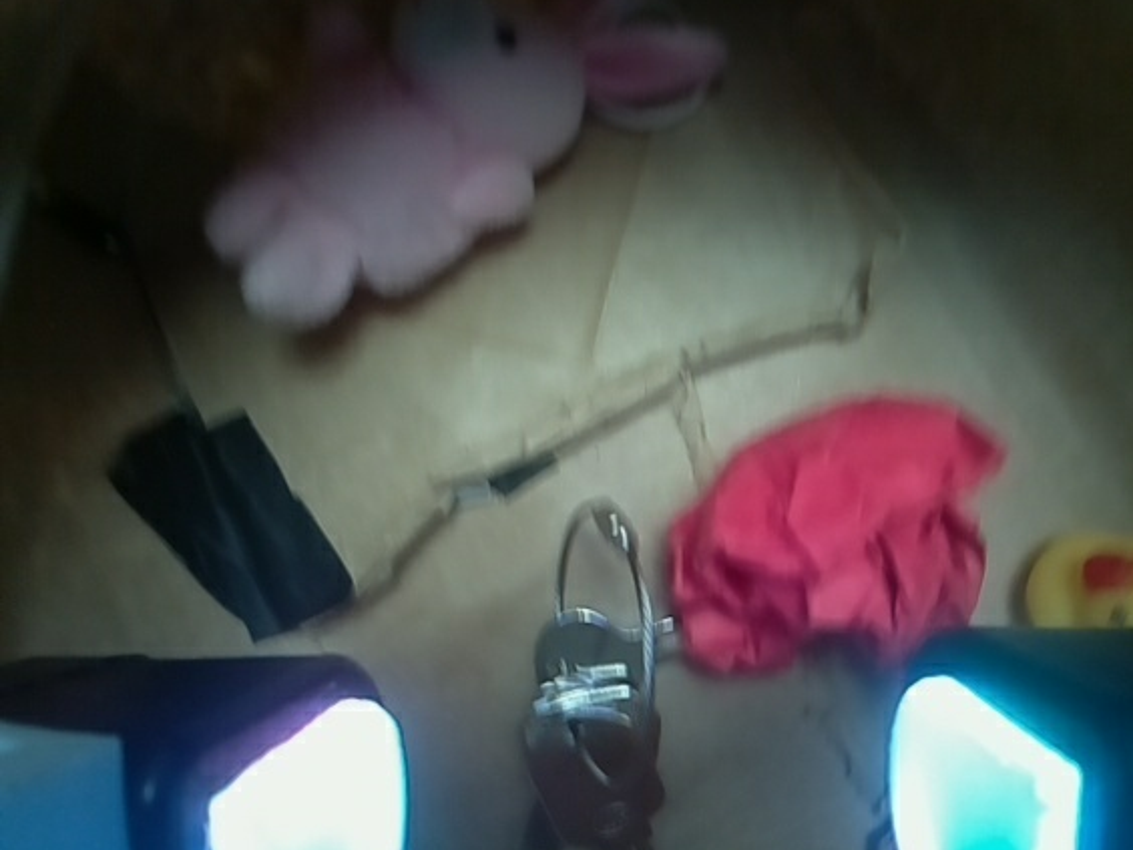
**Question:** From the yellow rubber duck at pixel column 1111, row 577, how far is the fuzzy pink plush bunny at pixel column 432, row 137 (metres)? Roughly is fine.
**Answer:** 0.14 metres

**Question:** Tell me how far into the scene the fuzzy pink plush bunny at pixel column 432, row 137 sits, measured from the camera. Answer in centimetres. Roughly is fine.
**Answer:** 12 centimetres

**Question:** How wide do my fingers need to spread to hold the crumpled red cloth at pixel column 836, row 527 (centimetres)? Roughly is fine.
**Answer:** 4 centimetres

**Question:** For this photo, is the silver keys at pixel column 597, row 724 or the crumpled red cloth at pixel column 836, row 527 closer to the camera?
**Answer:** the crumpled red cloth

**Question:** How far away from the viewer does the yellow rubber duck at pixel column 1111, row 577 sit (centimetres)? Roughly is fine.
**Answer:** 11 centimetres

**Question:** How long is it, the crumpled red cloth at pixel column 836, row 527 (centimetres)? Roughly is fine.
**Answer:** 5 centimetres

